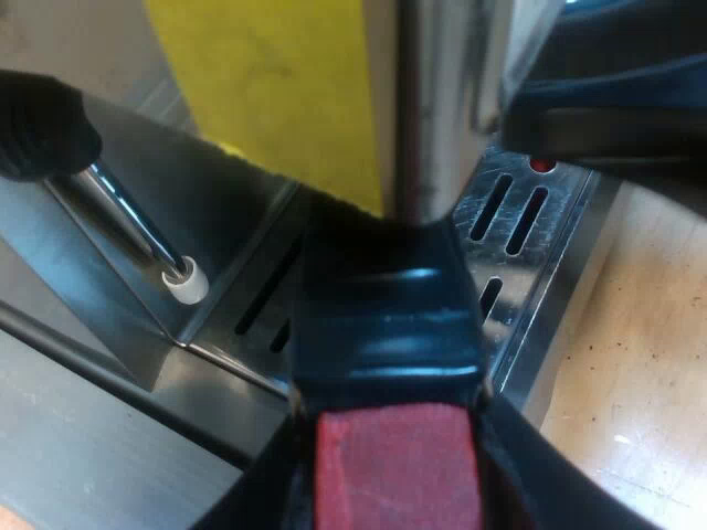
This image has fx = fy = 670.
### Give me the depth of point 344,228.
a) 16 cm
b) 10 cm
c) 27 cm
b

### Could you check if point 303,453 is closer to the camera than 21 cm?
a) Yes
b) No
a

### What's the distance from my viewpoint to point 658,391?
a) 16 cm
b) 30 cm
b

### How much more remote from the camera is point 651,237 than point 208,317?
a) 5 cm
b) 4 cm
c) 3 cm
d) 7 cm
d

